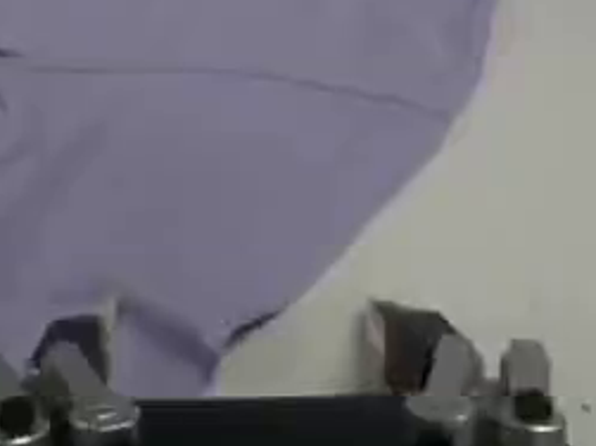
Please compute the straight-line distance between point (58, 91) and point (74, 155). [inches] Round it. Around 2in, point to point.
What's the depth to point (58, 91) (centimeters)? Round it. It's 32cm away.
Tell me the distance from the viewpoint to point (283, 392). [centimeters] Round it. 22cm or so.
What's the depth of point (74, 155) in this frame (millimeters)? Estimated at 294mm.
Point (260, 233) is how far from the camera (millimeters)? Close to 269mm.
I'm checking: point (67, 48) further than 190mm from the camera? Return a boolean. true
